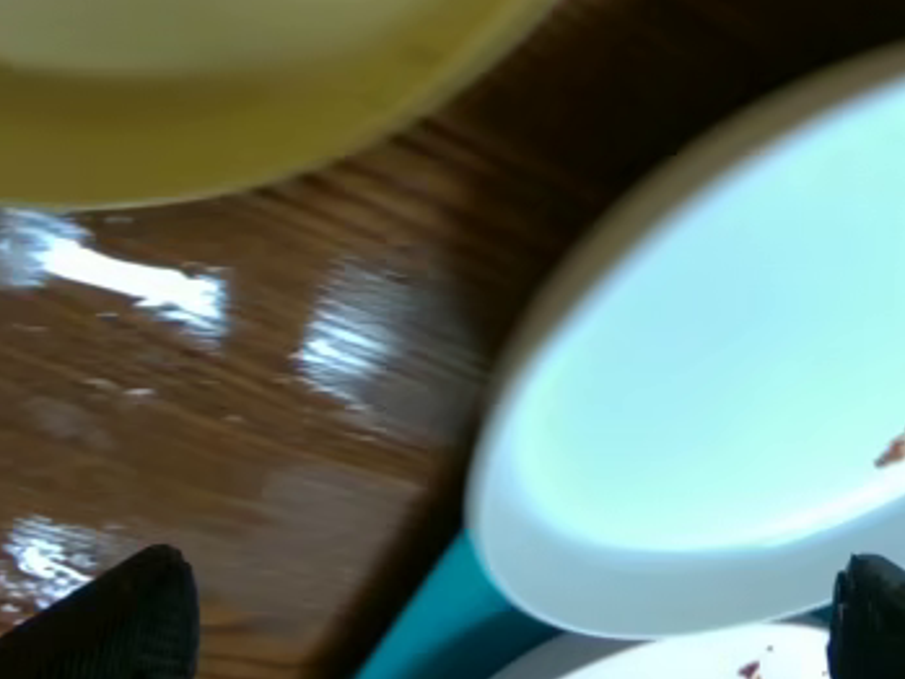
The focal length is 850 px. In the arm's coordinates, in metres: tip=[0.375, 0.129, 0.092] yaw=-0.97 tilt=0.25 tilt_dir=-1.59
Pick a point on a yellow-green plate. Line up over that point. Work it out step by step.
Yellow-green plate: pixel (125, 3)
Spot straight below the gripper: (416, 189)
Error right in the image ≈ -0.049 m
Error up in the image ≈ 0.041 m
Image right, in the arm's axes = (cos(yaw), sin(yaw)) = (cos(-0.97), sin(-0.97)) = (0.565, -0.825)
Image up, in the arm's axes = (-sin(yaw), cos(yaw)) = (0.825, 0.565)
Move = error right × image right + error up × image up = -0.049 × (0.565, -0.825) + 0.041 × (0.825, 0.565) = (0.006, 0.064) m
Goal = tip + move = (0.375, 0.129) + (0.006, 0.064) = (0.381, 0.193) m
Distance to move = √(0.006² + 0.064²) = 0.064 m
Already lined up (within 0.02 m)? 0.064 ≥ 0.02, so no
